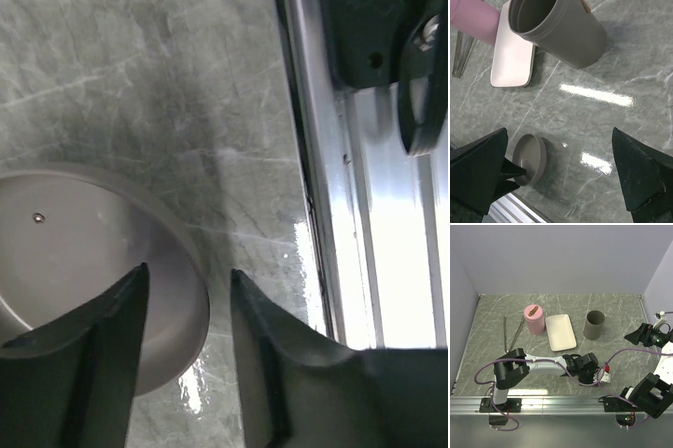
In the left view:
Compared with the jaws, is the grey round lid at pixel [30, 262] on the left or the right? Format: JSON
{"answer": "left"}

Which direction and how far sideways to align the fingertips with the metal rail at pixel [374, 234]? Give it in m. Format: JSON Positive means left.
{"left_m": -0.084}

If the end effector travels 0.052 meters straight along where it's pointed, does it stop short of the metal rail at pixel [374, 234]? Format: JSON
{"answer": false}

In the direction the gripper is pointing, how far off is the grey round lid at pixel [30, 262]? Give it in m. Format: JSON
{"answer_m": 0.010}

